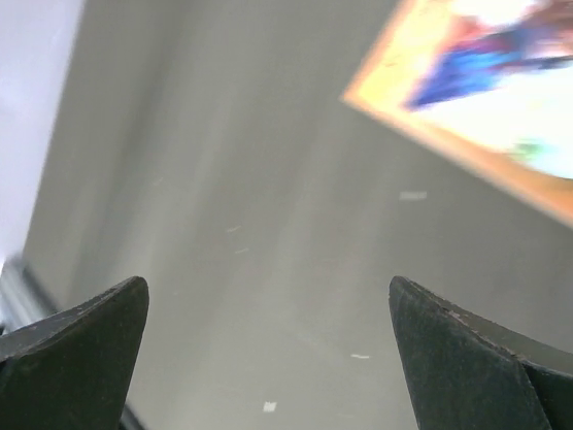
**Question:** Estimate depth: the surface at (x=555, y=34). (in mm) Leave out the unit.
**Answer:** 206

**Question:** Estimate depth: the surface at (x=389, y=244). (in mm) Leave out the unit.
**Answer:** 253

**Question:** Estimate depth: the surface at (x=281, y=321). (in mm) Leave out the unit.
**Answer:** 299

